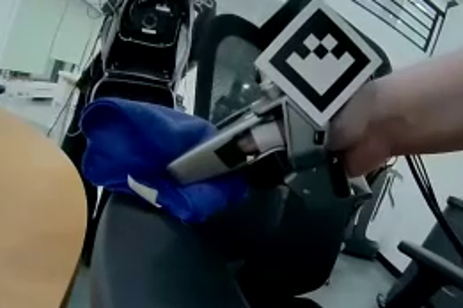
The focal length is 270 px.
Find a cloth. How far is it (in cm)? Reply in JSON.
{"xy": [135, 138], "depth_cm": 20.8}
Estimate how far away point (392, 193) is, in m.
2.875
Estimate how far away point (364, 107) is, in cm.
19.5
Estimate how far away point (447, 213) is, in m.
1.536
